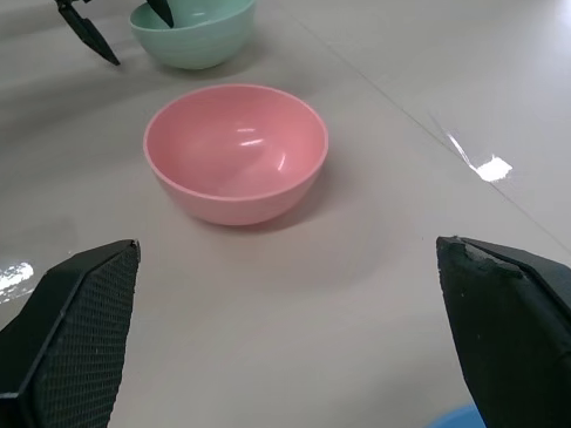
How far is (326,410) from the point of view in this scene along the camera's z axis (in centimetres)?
26.1

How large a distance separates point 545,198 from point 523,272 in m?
0.361

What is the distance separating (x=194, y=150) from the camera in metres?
0.361

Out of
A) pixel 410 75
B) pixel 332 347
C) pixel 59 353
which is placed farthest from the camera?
pixel 410 75

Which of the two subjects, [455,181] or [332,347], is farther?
[455,181]

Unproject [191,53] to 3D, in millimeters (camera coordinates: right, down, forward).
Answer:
(-91, -156, 435)

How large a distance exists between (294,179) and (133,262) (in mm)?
272

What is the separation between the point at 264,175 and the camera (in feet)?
1.230

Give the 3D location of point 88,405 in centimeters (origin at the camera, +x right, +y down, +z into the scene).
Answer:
(-3.1, 3.0, 7.0)

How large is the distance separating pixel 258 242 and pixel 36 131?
238 millimetres

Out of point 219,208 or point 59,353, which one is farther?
point 219,208

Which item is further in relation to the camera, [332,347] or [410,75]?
[410,75]

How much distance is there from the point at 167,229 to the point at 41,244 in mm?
92

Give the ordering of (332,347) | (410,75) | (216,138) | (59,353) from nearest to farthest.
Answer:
(59,353), (332,347), (216,138), (410,75)

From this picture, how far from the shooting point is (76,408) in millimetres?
65

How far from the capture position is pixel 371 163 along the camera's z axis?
40.4 cm

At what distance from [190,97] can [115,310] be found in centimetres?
28.7

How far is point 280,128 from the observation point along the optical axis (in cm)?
37.4

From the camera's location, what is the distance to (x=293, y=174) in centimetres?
36.6

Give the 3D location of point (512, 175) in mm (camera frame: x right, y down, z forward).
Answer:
(194, -34, 409)

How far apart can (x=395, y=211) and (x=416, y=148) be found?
3.40 inches

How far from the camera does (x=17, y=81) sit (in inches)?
17.67

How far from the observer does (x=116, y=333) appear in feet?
0.276
